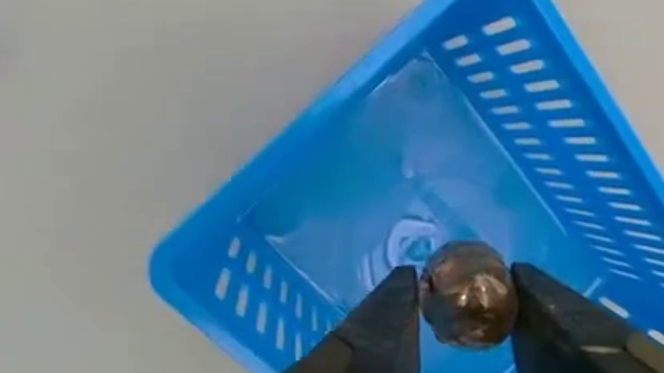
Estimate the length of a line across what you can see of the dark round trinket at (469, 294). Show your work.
Real size ≈ 2.1 cm
Edges: (469, 241), (469, 347)
Size in the image = 347 − 241 = 106 px
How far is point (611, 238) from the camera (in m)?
0.185
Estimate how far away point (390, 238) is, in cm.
18.6
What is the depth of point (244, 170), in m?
0.114
